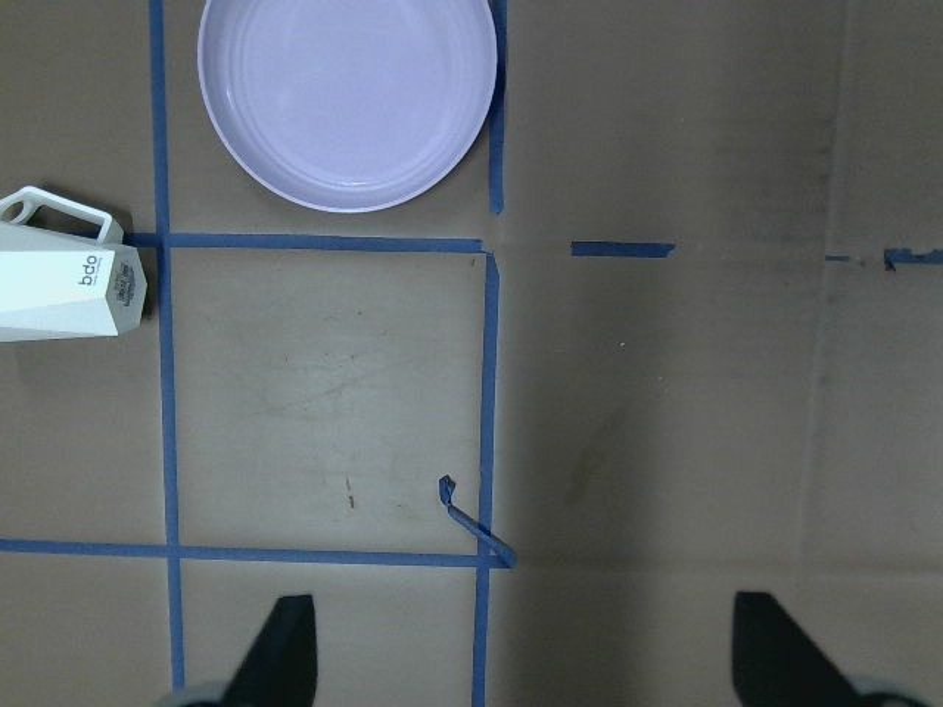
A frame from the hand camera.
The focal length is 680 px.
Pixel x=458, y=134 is 17mm above the table.
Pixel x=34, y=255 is 63mm above the table.
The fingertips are 349mm off the table.
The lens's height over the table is 500mm.
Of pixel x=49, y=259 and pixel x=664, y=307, pixel x=664, y=307 is lower.
